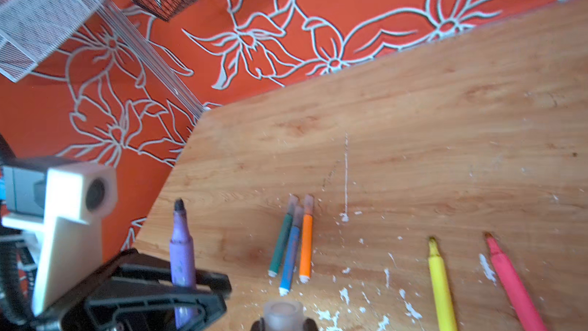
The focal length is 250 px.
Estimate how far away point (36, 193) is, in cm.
14.2
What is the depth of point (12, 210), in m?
0.14
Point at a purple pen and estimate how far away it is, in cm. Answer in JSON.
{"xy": [183, 277], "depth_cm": 16.2}
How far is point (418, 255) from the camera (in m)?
0.31
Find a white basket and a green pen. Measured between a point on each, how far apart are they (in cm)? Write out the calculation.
White basket: pixel (27, 17), depth ≈ 42.0 cm
Green pen: pixel (293, 202), depth ≈ 43.7 cm
Difference in the image plane ≈ 54.5 cm
Depth difference = 43.7 − 42.0 = 1.7 cm
Straight-line distance = √(difference in the image plane² + depth difference²) = √(54.5² + 1.7²) = 54.5 cm
